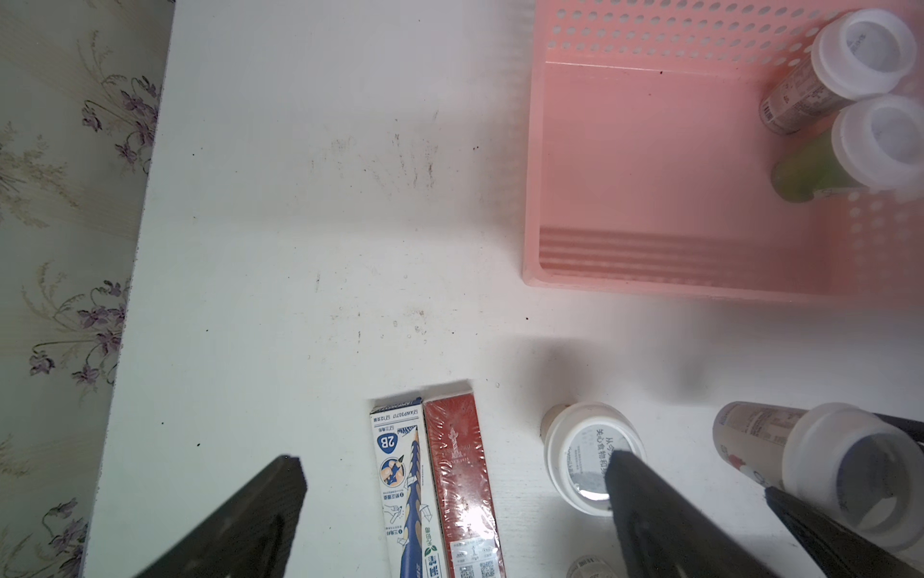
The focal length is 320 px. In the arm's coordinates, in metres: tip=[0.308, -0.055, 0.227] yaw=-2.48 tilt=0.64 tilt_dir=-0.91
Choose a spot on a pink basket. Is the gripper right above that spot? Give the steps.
Pink basket: at (656, 211)
Where the gripper would land: (455, 382)
Error right in the picture ≈ 0.205 m
Error up in the picture ≈ 0.159 m
Picture right, in the arm's axes = (cos(yaw), sin(yaw)) = (cos(-2.48), sin(-2.48)) = (-0.789, -0.614)
Picture up, in the arm's axes = (-sin(yaw), cos(yaw)) = (0.614, -0.789)
Move = error right × picture right + error up × picture up = 0.205 × (-0.789, -0.614) + 0.159 × (0.614, -0.789) = (-0.064, -0.251) m
New position = tip + move = (0.308, -0.055) + (-0.064, -0.251) = (0.244, -0.306) m
Length of the move = √((-0.064)² + (-0.251)²) = 0.259 m
Lined up (within 0.02 m)? 0.259 ≥ 0.02, so no
